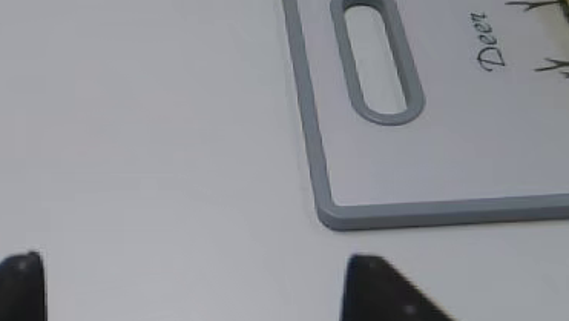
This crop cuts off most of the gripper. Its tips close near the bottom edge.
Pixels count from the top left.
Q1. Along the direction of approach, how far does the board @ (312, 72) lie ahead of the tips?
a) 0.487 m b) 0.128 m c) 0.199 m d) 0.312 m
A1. d

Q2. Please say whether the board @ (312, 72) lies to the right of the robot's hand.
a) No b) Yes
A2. b

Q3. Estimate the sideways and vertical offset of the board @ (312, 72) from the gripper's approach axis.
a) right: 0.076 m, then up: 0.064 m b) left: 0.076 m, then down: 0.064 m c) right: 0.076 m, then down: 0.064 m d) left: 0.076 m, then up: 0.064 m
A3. c

